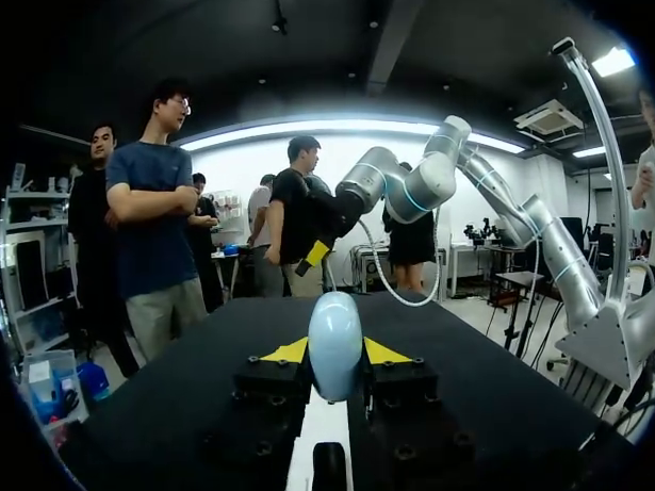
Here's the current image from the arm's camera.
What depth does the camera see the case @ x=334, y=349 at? Somewhere near 0.089 meters.
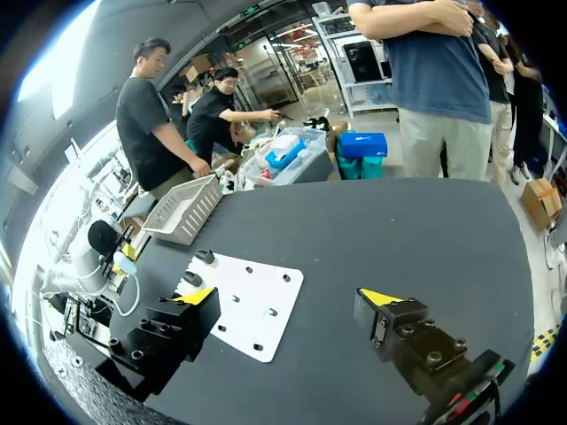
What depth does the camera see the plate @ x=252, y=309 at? Somewhere near 0.278 meters.
